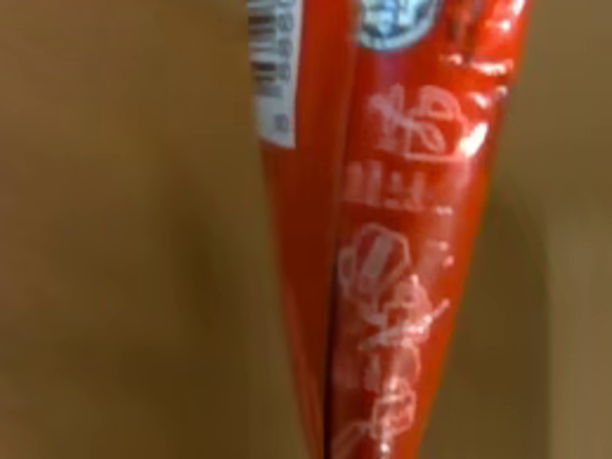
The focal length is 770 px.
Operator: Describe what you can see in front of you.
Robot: A shiny red wrapper or packet with pale line drawings stands out against a plain brown background. It has a white label with a barcode and part of a blue and white round emblem near the top. The picture is rather blurry.
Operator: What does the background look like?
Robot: Plain, blurry brown
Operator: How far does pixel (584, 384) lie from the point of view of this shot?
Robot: The depth at pixel (584, 384) is 43.4 cm.
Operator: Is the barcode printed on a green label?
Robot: No, the barcode is on a white label.
